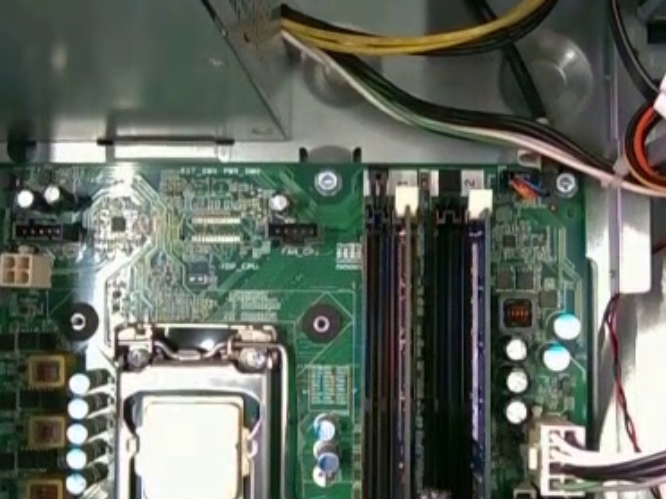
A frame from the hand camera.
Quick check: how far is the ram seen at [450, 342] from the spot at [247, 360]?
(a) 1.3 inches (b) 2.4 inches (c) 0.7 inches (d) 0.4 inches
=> (b) 2.4 inches
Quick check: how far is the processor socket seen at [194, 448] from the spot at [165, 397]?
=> 0.7 inches
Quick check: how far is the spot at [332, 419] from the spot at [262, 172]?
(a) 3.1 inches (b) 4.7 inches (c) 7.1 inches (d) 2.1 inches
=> (a) 3.1 inches
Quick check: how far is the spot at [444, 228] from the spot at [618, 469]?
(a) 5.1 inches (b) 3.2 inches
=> (b) 3.2 inches
